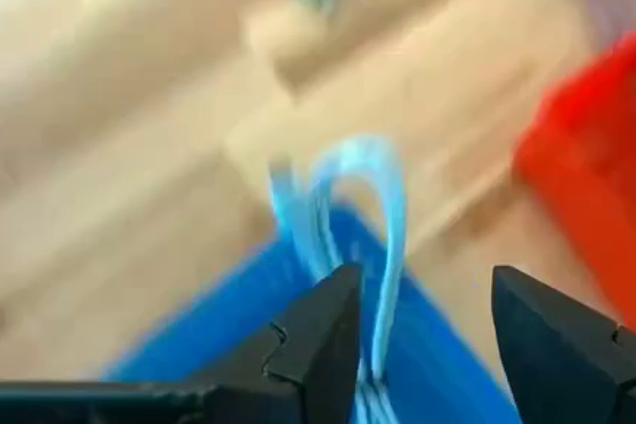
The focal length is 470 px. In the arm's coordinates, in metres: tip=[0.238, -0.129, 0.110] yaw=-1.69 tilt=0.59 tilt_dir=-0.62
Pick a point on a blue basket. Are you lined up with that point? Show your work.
Blue basket: pixel (455, 410)
Spot straight below the gripper: (328, 285)
Error right in the image ≈ 0.048 m
Error up in the image ≈ -0.052 m
Image right, in the arm's axes = (cos(yaw), sin(yaw)) = (cos(-1.69), sin(-1.69)) = (-0.119, -0.993)
Image up, in the arm's axes = (-sin(yaw), cos(yaw)) = (0.993, -0.119)
Move = error right · image right + error up · image up = 0.048 · (-0.119, -0.993) + (-0.052) · (0.993, -0.119) = (-0.057, -0.041) m
Goal = tip + move = (0.238, -0.129) + (-0.057, -0.041) = (0.181, -0.170) m
Distance to move = √((-0.057)² + (-0.041)²) = 0.070 m
Lined up (within 0.02 m)? 0.070 ≥ 0.02, so no
